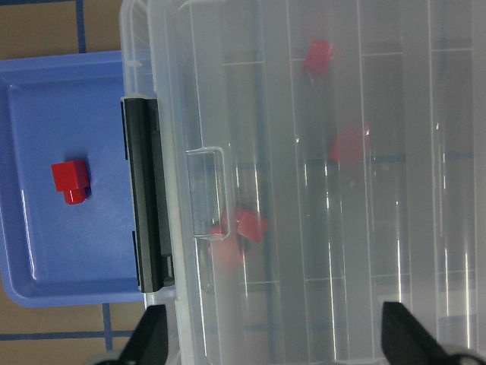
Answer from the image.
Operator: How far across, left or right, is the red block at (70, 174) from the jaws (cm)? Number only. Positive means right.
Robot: -24.1
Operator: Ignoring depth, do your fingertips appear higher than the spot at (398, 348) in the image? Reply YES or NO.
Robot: YES.
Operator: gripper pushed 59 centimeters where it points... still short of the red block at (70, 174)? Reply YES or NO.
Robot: NO.
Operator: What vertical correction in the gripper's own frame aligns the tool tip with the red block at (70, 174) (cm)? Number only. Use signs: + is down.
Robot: -3.8
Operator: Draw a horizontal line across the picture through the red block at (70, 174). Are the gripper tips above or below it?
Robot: Below.
